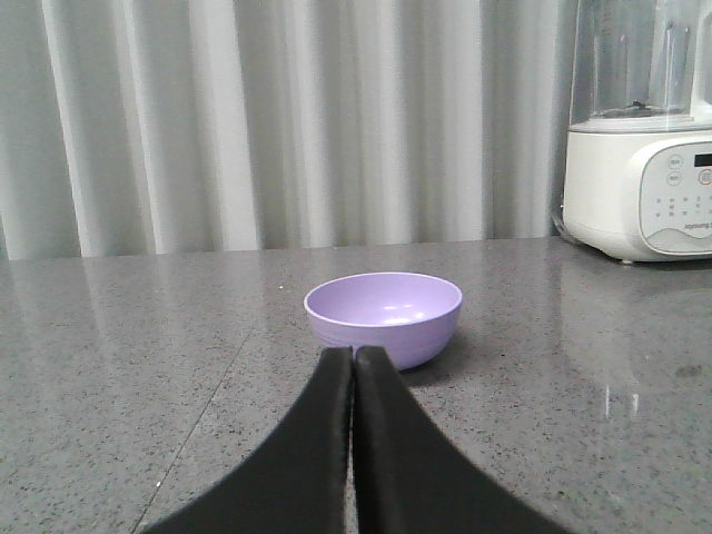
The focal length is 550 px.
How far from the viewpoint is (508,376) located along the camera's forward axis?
16.95 inches

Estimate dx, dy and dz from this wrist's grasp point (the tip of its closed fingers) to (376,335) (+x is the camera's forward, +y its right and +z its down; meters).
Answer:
(0.278, 0.014, 0.032)

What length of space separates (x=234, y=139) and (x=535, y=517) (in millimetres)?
839

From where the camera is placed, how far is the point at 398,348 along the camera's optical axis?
1.327 ft

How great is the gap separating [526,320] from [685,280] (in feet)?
0.724

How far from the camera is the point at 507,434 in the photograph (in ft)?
1.167

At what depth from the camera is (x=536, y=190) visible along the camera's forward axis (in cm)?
86.8

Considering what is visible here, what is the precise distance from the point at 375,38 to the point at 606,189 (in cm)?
38.9

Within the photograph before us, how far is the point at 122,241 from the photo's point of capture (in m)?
0.927

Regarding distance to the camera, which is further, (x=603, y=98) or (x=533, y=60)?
(x=533, y=60)

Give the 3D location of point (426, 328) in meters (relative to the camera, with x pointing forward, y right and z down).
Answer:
(0.405, 0.051, 0.058)

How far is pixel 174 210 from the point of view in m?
0.892

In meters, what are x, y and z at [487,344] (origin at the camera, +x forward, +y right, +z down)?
(0.488, 0.116, 0.083)

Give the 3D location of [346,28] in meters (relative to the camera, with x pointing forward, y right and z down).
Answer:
(0.830, -0.015, -0.331)

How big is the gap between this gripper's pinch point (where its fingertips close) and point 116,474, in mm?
285

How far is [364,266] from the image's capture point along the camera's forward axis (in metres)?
0.757

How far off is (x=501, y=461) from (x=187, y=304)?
1.393 feet

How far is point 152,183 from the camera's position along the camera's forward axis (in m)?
0.871

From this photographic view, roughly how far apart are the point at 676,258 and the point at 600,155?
0.151 m

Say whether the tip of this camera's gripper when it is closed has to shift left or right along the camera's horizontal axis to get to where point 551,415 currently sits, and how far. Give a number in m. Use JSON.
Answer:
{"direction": "right", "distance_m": 0.131}

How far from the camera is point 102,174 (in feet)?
2.925

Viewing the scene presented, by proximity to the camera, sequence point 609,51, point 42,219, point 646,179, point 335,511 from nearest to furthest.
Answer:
point 335,511 → point 646,179 → point 609,51 → point 42,219

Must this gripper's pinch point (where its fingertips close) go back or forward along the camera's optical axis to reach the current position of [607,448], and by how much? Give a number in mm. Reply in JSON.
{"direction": "forward", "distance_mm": 216}

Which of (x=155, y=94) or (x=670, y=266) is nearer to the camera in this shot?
(x=670, y=266)

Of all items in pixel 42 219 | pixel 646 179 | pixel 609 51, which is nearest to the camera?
pixel 646 179

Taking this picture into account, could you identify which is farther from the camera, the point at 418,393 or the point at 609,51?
the point at 609,51

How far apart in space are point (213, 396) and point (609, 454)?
277 millimetres
